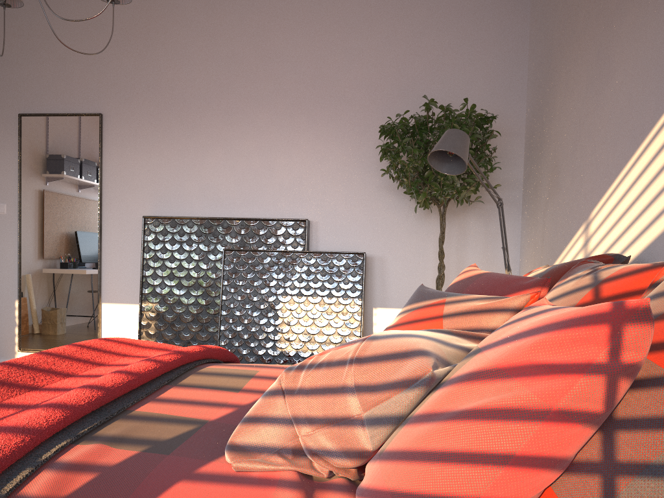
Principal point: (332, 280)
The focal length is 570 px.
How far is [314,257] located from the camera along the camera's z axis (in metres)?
4.04

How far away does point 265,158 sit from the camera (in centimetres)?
422

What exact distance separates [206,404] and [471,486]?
1.06 meters

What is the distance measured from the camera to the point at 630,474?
807 mm

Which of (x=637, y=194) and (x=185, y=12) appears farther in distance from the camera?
(x=185, y=12)

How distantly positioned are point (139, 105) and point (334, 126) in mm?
1498

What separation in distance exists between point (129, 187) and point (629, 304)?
4.15m

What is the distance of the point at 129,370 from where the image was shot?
1734mm

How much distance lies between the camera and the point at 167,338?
424cm

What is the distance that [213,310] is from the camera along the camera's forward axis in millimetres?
4202

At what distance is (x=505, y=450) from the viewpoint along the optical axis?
2.81 ft

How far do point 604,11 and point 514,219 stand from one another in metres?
1.77

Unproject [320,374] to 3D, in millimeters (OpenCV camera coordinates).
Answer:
(-27, 214, 1310)

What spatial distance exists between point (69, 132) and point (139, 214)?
842 millimetres

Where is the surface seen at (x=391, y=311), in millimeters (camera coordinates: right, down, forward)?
(429, 224, 4152)

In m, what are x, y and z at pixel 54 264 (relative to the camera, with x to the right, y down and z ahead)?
(-2.15, -0.13, 4.46)

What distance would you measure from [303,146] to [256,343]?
1.47 meters

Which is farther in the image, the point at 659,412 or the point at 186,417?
the point at 186,417

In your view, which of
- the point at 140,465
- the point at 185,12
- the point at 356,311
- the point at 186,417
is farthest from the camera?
the point at 185,12

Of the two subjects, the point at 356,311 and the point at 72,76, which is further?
the point at 72,76

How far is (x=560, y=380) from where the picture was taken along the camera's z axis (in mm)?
837

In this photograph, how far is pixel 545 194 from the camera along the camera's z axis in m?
3.31

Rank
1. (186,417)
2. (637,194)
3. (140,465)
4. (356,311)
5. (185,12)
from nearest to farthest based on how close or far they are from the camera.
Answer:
(140,465) → (186,417) → (637,194) → (356,311) → (185,12)
